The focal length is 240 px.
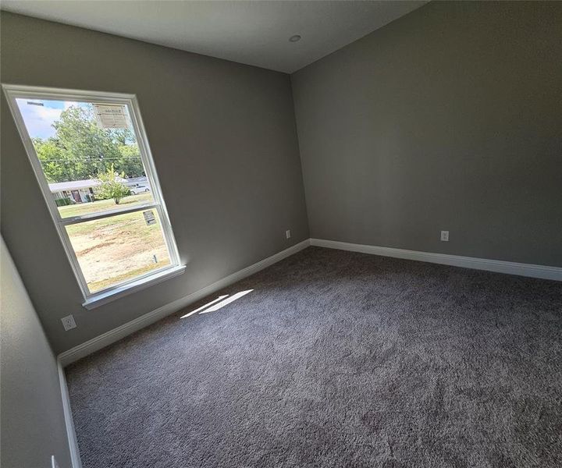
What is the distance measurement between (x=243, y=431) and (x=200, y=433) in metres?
0.25

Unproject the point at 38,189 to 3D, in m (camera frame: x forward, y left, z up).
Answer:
(1.88, 1.86, 0.34)

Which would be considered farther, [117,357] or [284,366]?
[117,357]

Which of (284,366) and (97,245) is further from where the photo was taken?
(97,245)

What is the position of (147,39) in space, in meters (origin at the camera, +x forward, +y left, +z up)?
(2.25, 1.24, 1.80)

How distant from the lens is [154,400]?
161cm

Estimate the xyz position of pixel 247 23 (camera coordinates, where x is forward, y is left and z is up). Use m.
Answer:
(2.21, 0.30, 1.91)

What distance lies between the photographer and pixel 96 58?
2047 millimetres

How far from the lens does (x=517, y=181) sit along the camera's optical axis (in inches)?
88.4

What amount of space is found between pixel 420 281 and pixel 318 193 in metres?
1.90

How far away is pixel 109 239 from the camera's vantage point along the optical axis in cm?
227

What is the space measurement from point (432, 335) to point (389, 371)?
0.52 meters

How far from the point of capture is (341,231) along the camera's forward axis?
371cm

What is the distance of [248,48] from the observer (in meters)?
2.66

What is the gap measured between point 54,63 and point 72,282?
5.69ft

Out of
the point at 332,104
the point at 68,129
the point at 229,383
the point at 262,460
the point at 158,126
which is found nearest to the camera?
the point at 262,460

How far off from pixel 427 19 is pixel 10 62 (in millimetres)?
3494

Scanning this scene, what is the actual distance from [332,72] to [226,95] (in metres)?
1.39

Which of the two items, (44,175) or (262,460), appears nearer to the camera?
(262,460)

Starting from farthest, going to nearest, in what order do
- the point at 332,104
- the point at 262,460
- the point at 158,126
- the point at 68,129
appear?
the point at 332,104, the point at 158,126, the point at 68,129, the point at 262,460

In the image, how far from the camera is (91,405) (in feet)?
5.38

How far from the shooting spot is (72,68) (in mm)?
1954

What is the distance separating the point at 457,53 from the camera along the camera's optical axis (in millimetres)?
2291
